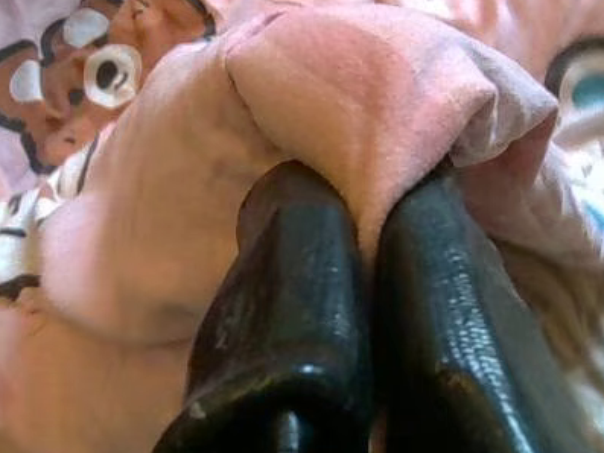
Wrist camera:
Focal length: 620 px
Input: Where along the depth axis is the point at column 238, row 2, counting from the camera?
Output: 0.469 m
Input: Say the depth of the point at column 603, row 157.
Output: 0.324 m
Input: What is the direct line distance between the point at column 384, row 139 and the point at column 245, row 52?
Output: 0.031 m
